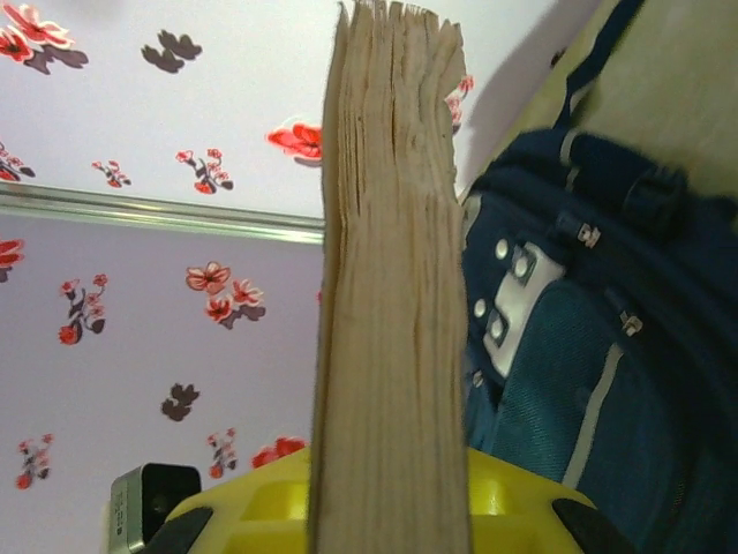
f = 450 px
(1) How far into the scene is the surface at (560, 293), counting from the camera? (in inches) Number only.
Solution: 11.6
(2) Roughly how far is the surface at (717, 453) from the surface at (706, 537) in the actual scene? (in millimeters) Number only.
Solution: 40
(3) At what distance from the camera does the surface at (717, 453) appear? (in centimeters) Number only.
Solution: 19.2
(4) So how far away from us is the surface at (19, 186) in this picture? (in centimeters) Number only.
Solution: 68.8
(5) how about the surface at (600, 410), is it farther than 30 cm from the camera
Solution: no
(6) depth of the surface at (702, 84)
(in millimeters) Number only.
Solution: 286
